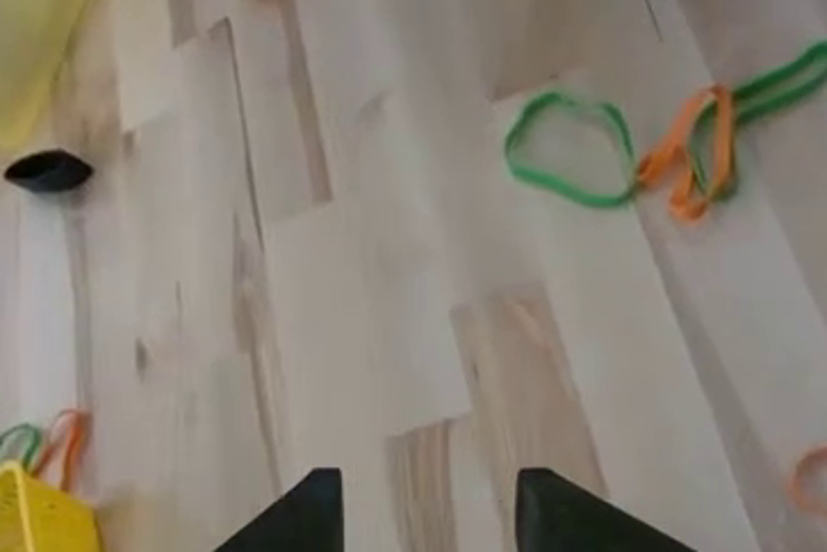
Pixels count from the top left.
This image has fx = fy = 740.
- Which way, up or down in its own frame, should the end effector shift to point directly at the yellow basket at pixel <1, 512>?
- down
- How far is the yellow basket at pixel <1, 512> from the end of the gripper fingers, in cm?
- roughly 32.3 centimeters
